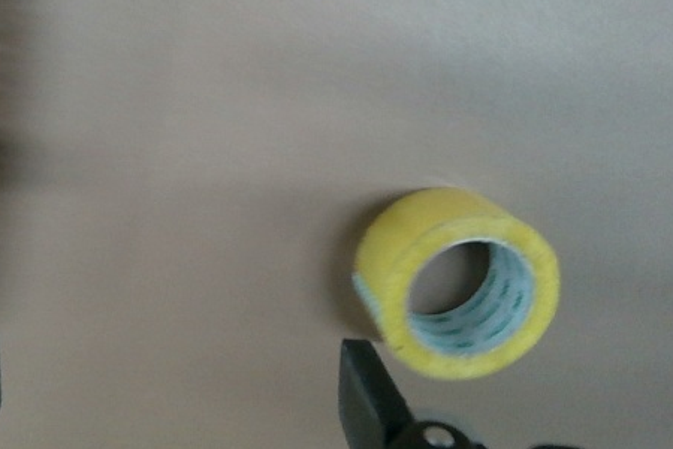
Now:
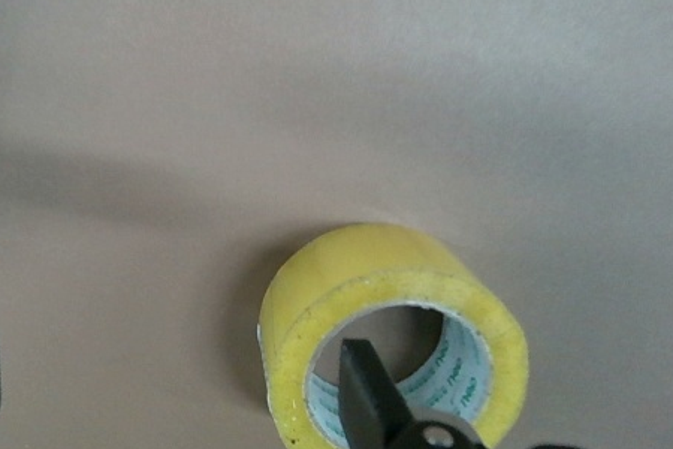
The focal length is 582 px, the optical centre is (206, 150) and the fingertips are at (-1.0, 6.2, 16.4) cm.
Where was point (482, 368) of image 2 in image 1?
[527, 282]
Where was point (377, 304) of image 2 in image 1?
[452, 243]
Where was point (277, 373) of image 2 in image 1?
[384, 300]
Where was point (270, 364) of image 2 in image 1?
[378, 295]
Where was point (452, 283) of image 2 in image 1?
[501, 222]
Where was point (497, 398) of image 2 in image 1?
[539, 302]
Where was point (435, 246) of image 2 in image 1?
[483, 199]
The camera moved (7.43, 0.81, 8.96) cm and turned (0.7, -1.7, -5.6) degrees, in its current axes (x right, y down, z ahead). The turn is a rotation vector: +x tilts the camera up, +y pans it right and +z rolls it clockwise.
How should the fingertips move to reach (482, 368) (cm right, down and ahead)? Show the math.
Same point in image 1: (527, 282)
Lens distortion: small
Corrected for the turn = (527, 282) rotated by (-0.7, 1.7, 5.6) degrees = (536, 324)
Parallax in x = 536 - 482 = 54 px
Pixels from centre = 536 - 206 = 330 px
Depth = (focal length · move right - pixels from centre · move ahead) / parallax = (582 · 7.43 - 330 · 8.96) / 54 = (4324.26 - 2956.8) / 54 = 1367.46 / 54 = 25.3 cm
Right of the camera ≈ 12.1 cm
Down from the camera ≈ 9.6 cm
From the fingertips = (right, down, depth) - fingertips = (12.1, 9.6, 25.3) - (-1.0, 6.2, 16.4) = (13.1, 3.4, 8.9) cm
Between the fingers? no
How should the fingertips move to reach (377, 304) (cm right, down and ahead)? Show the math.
Same point in image 1: (452, 243)
Lens distortion: small
Corrected for the turn = (452, 243) rotated by (-0.7, 1.7, 5.6) degrees = (462, 276)
Parallax in x = 462 - 377 = 85 px
Pixels from centre = 462 - 206 = 256 px
Depth = (focal length · move right - pixels from centre · move ahead) / parallax = (582 · 7.43 - 256 · 8.96) / 85 = (4324.26 - 2293.76) / 85 = 2030.5 / 85 = 23.9 cm
Right of the camera = (x - centre x) · depth / focal length = (377 - 206) · 23.9 / 582 = 7.0 cm
Down from the camera = (y - centre y) · depth / focal length = (304 - 150) · 23.9 / 582 = 6.3 cm
From the fingertips = (right, down, depth) - fingertips = (7.0, 6.3, 23.9) - (-1.0, 6.2, 16.4) = (8.0, 0.1, 7.5) cm
Between the fingers? no
